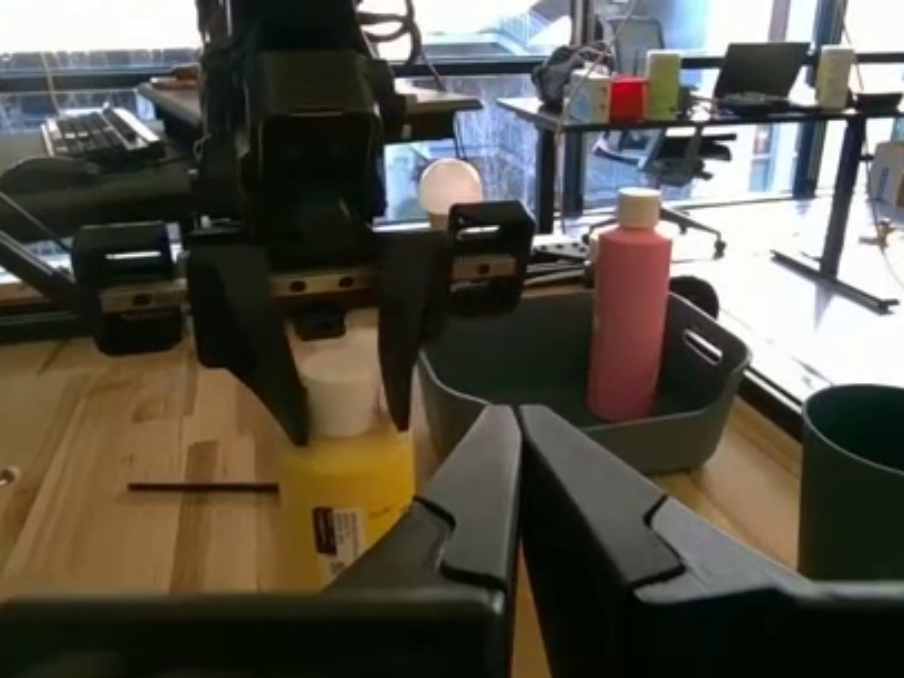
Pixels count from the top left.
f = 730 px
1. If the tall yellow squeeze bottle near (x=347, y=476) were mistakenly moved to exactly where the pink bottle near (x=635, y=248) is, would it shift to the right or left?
right
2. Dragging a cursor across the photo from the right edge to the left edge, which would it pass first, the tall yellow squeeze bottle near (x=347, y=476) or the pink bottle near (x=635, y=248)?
the pink bottle
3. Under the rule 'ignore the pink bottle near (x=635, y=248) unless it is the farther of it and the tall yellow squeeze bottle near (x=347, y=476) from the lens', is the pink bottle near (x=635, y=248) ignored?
no
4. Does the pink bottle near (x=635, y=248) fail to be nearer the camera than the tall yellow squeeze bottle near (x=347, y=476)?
yes
